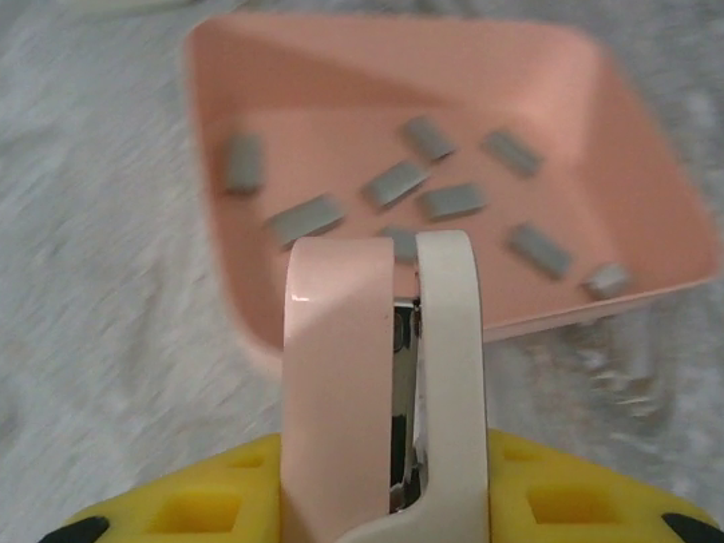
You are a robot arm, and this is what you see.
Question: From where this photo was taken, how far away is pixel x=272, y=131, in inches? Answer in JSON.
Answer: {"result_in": 8.5}

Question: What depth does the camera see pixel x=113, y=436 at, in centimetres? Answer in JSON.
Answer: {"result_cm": 15.3}

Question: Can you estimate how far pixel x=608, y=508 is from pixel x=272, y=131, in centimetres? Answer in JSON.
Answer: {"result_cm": 18.5}

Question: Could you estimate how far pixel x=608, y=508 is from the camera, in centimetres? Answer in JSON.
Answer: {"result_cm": 7.1}

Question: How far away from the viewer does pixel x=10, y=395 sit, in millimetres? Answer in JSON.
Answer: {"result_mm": 152}

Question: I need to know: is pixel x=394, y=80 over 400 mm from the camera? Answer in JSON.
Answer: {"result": false}

